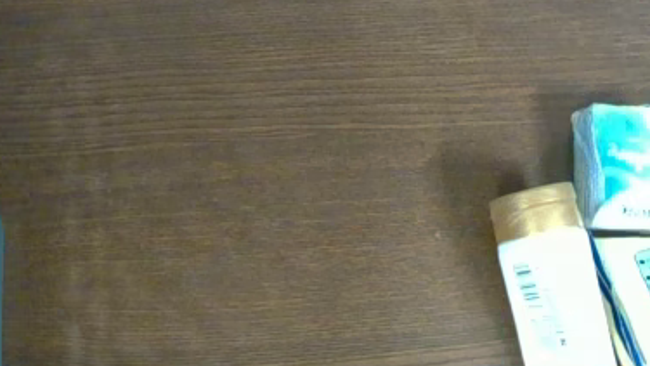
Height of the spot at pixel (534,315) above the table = 3.4 cm
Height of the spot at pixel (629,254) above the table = 3.2 cm
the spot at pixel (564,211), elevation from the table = 4.8 cm
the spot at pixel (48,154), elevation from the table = 0.0 cm
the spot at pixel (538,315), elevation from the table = 3.6 cm
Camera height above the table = 35.5 cm
